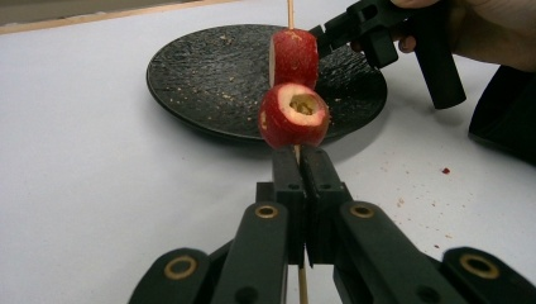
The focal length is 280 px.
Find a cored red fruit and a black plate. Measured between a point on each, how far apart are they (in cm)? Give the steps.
Cored red fruit: pixel (292, 123), depth: about 10.6 cm
Black plate: pixel (207, 71), depth: about 25.5 cm
Difference in the image plane: about 9.2 cm
Depth difference = 25.5 - 10.6 = 14.9 cm
Total distance = sqrt(difference in the image plane^2 + depth difference^2) = sqrt(9.2^2 + 14.9^2) = 17.5 cm
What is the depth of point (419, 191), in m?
0.18
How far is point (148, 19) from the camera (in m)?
0.37
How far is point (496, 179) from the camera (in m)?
0.20
